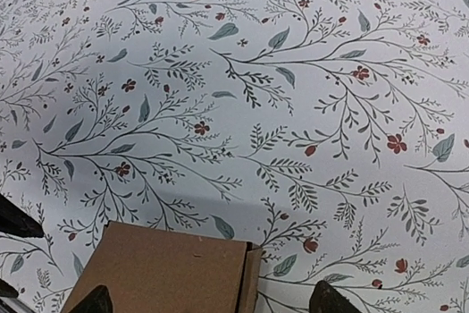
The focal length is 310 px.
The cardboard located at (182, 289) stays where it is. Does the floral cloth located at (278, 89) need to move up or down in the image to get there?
down
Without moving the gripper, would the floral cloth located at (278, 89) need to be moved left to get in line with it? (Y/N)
Y
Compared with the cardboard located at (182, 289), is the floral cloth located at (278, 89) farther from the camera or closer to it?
farther
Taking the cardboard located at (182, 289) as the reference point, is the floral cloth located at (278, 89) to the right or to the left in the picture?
right
